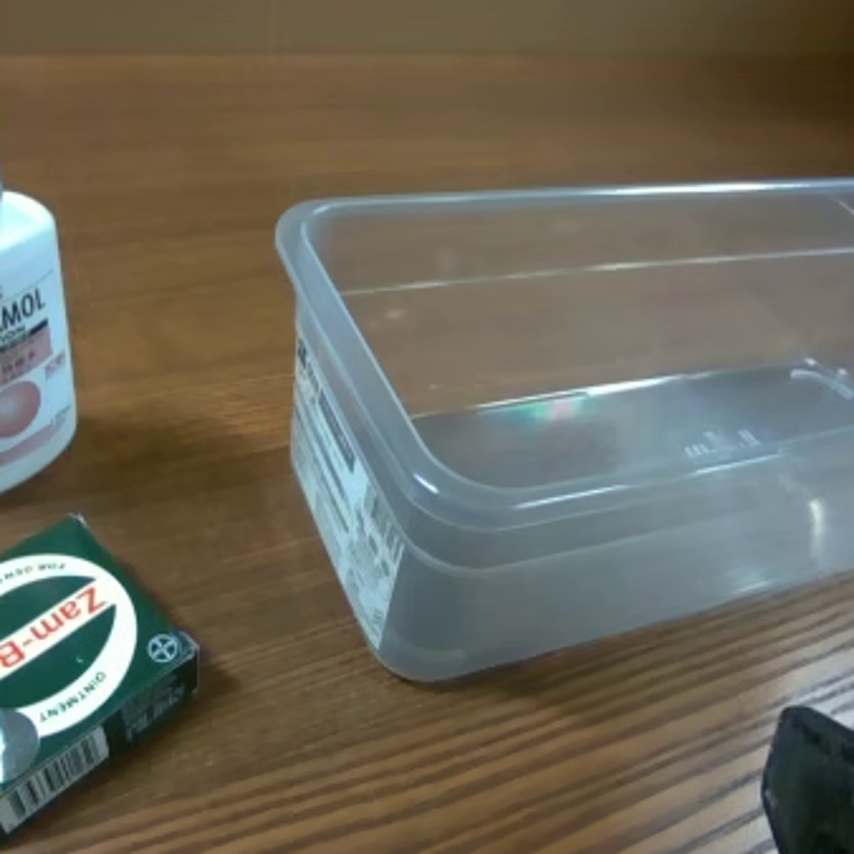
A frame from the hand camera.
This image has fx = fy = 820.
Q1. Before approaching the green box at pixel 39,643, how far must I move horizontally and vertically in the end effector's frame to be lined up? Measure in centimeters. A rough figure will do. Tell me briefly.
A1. You'd move 9 cm to the left and 7 cm down.

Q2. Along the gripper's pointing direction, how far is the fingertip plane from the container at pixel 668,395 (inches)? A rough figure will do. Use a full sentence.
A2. For the fingertips to be even with the container at pixel 668,395, the arm must advance 11 in.

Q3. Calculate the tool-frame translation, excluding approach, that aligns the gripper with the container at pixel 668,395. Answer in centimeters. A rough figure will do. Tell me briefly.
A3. Go 13 cm to the right and 7 cm down.

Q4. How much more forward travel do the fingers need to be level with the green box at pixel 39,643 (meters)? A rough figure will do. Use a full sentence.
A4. Projected onto the approach axis, the distance from the fingertips to the green box at pixel 39,643 comes to 0.10 m.

